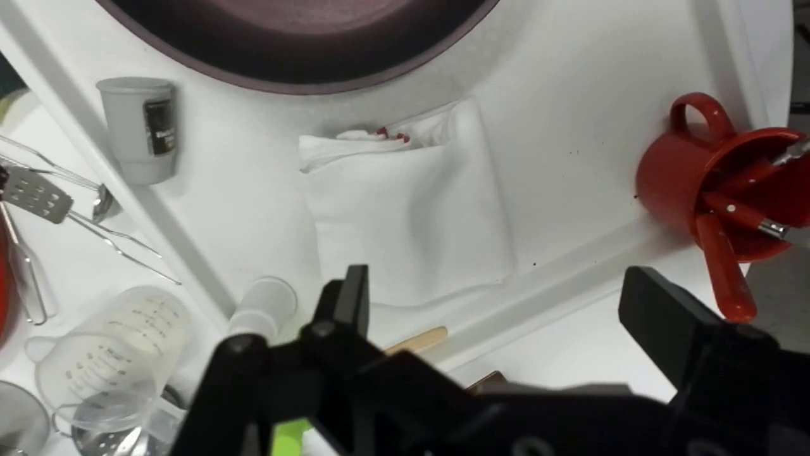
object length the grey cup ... 0.074 m
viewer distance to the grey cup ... 0.316 m
